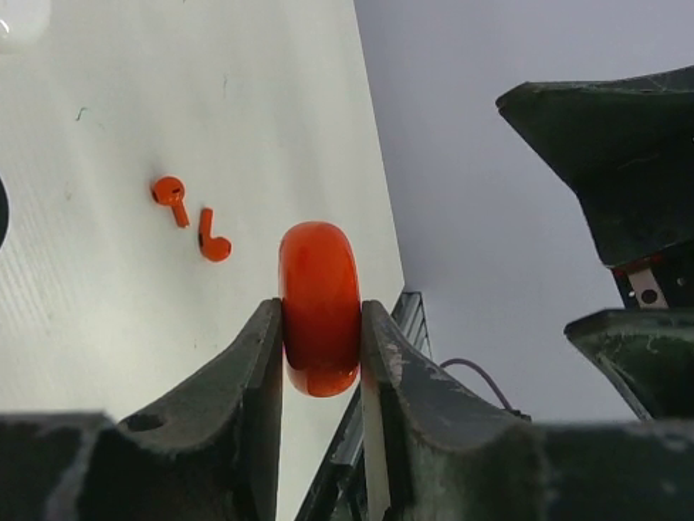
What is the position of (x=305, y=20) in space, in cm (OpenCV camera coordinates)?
(-3.9, -22.4, 50.6)

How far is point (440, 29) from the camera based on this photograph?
0.709 metres

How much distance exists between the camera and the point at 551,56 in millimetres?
686

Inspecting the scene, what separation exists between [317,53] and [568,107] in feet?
1.238

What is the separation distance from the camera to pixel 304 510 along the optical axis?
1.398 ft

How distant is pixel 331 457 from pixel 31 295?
33.6cm

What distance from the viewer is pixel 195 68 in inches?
12.89

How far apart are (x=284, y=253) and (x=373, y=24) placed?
0.664m

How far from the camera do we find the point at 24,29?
0.632 feet

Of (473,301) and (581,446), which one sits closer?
(581,446)

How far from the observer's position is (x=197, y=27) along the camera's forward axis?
334 millimetres

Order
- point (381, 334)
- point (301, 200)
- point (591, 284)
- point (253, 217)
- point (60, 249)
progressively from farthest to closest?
point (591, 284)
point (301, 200)
point (253, 217)
point (60, 249)
point (381, 334)

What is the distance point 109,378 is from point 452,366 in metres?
0.711

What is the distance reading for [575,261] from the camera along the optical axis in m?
0.776

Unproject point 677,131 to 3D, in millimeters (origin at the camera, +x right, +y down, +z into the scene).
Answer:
(128, -50, 214)

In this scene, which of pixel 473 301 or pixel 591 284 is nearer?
pixel 591 284

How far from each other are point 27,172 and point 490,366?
77.6 centimetres

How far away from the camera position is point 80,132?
9.38 inches

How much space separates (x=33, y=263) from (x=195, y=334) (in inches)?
4.41

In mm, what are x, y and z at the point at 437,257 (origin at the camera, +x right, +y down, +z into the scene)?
(135, -5, 833)

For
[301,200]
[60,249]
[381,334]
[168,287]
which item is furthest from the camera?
[301,200]

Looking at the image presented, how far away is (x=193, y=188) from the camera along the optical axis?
12.48 inches

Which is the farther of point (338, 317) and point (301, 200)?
point (301, 200)
